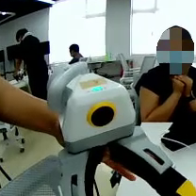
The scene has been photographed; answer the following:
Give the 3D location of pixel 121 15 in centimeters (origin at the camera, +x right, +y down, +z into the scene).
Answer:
(43.6, -203.0, 464.5)

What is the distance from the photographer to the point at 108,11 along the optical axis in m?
4.750

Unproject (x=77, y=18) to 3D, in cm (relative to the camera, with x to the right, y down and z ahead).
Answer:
(-70.0, -209.4, 508.3)

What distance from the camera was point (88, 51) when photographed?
513.8 centimetres

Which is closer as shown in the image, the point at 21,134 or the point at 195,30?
the point at 21,134

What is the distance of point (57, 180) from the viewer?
321 mm

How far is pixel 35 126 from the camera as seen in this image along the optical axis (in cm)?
30.5

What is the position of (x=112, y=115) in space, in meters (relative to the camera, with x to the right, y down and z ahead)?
(0.014, 0.016, 0.187)

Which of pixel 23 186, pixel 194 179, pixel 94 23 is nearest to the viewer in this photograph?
pixel 23 186

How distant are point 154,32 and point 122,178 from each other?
450.3cm

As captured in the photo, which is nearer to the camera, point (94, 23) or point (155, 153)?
point (155, 153)

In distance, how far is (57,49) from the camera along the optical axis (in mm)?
5440

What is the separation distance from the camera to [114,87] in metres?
0.183

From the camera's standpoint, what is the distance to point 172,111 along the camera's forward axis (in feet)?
2.764

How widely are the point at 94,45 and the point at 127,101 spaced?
5043 millimetres

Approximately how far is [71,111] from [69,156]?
5.5 cm

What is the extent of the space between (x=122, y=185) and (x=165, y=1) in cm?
473.3

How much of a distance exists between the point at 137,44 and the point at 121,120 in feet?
15.496

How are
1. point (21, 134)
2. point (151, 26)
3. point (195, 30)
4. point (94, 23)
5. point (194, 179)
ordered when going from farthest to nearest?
point (94, 23), point (151, 26), point (195, 30), point (21, 134), point (194, 179)

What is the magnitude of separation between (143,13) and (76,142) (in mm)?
4831

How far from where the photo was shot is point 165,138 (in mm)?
570

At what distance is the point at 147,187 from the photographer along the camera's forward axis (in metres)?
0.410

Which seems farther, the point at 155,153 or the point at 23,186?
the point at 23,186
